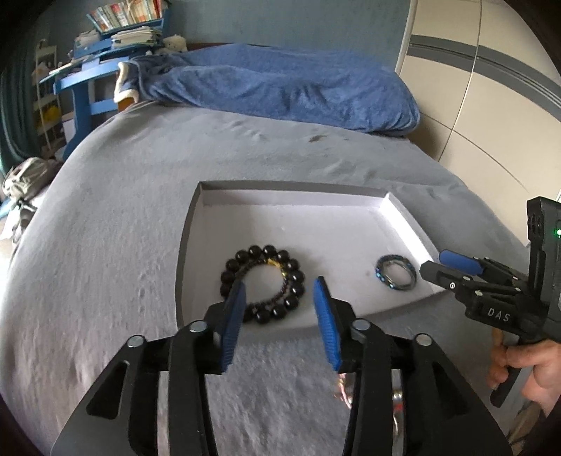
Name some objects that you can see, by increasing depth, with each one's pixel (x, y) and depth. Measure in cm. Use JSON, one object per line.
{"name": "black bead bracelet", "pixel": [277, 307], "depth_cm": 17.3}
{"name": "blue metallic bracelet", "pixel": [402, 261], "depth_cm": 24.7}
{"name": "blue blanket", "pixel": [349, 90], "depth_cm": 78.2}

